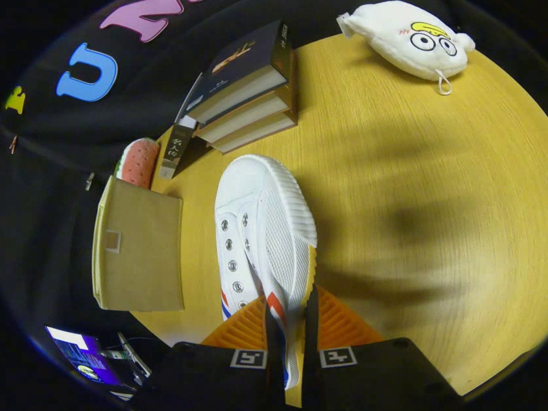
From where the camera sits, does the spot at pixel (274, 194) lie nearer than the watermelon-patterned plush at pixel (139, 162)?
yes
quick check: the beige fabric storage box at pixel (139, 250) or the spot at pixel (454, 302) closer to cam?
the spot at pixel (454, 302)
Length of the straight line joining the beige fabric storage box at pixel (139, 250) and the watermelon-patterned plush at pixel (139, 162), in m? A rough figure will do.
0.44 m
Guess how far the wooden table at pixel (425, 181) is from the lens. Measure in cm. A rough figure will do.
17 cm
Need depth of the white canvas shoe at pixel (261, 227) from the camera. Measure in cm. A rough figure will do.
13 cm
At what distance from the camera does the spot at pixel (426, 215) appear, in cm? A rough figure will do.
16 cm
